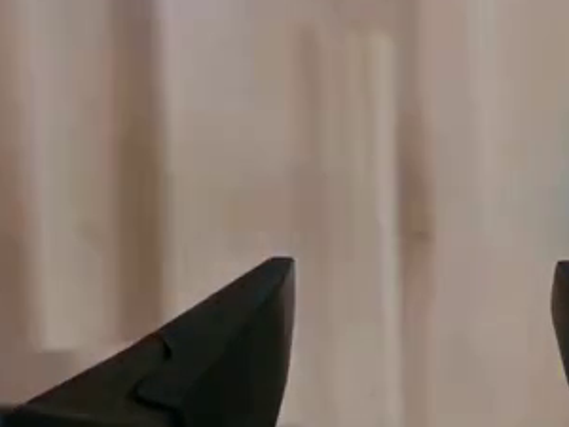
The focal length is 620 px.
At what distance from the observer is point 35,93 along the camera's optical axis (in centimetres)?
20.6

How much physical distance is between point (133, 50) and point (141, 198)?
0.05m

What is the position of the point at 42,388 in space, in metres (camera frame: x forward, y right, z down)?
(0.222, -0.079, 0.058)

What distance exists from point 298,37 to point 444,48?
56 mm

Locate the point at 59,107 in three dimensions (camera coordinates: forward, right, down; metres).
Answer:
(0.208, -0.071, -0.034)

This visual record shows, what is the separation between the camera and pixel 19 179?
0.21 m

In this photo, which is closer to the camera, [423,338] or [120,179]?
[120,179]

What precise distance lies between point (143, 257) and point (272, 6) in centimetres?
9.7

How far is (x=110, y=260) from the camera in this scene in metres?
0.22

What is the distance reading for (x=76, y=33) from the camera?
0.20m

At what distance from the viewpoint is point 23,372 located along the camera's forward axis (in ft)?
0.72

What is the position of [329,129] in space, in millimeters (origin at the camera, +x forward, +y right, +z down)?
(223, 17, -31)

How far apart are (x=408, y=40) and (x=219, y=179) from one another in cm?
8.6

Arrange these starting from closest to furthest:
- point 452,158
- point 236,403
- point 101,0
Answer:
point 236,403 < point 101,0 < point 452,158

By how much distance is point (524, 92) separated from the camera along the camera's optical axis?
233mm

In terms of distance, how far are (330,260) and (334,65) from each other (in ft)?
0.24

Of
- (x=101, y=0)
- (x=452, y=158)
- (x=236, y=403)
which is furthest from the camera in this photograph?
(x=452, y=158)

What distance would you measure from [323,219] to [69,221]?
0.09 m

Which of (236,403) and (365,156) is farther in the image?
(365,156)

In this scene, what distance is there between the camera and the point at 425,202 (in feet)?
0.77

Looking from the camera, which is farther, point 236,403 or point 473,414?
point 473,414

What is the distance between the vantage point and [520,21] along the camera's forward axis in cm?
22.8

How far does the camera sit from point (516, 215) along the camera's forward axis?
0.791 ft
